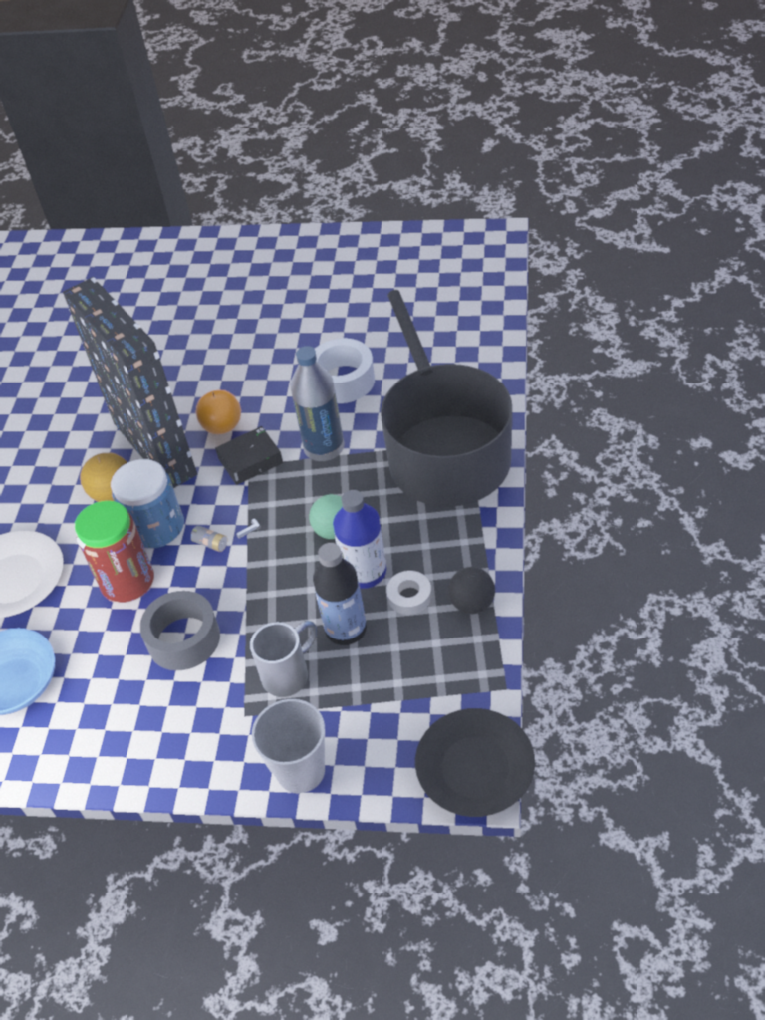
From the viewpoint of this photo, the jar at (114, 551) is 1.62 m away.
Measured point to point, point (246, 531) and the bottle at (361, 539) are 0.25 m apart.
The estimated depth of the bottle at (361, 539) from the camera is 1.61 m.
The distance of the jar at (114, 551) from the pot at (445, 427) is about 0.58 m.
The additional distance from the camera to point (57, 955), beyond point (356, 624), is 0.42 m.
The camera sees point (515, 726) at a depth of 1.50 m.
